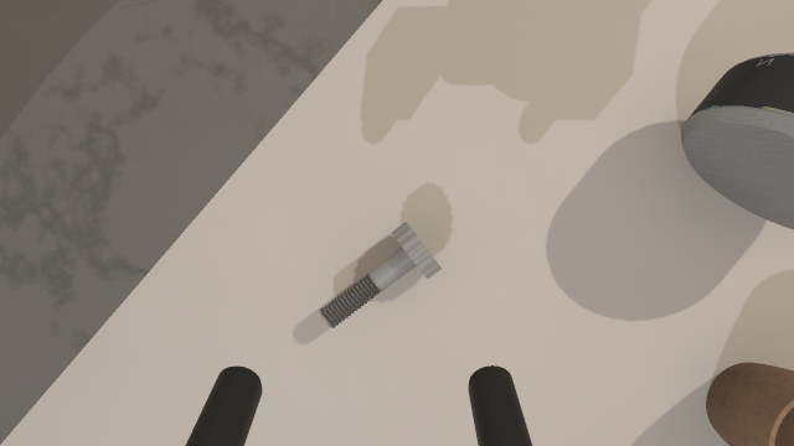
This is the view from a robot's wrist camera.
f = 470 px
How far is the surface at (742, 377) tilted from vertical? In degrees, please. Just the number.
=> 7
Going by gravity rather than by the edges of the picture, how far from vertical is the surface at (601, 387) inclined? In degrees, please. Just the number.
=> 90
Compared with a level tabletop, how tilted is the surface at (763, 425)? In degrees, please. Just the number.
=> 89
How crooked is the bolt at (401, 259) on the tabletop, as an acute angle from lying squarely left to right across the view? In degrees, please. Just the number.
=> 37
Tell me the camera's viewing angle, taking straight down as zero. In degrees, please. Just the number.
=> 1
